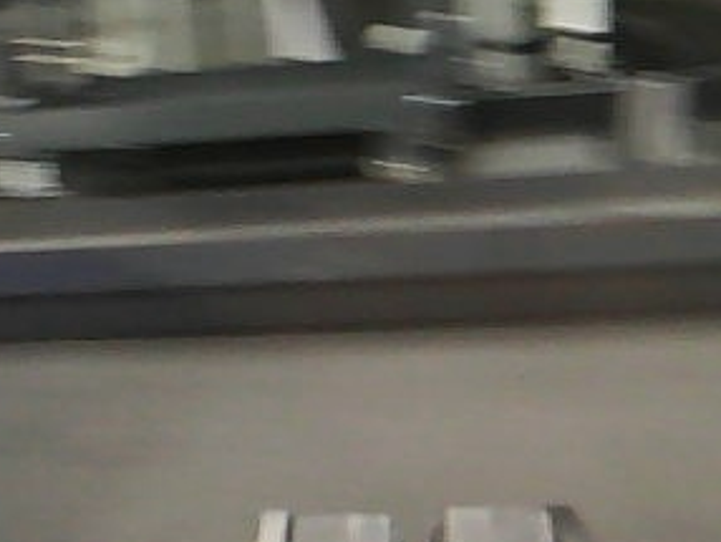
(1) Please tell me the depth of point (x=490, y=490) as seen from the camera. Use centimeters.
Solution: It's 69.6 centimeters away.
(2) What distance separates point (x=397, y=449) from the camera, in centimeters?
Solution: Depth: 76.0 centimeters.
(3) How far away does point (x=588, y=233) sit from the point where this was shot, in centimeters?
Solution: Close to 86.6 centimeters.
(4) Camera distance of point (x=283, y=402), in centimeters?
Solution: Approximately 85.2 centimeters.
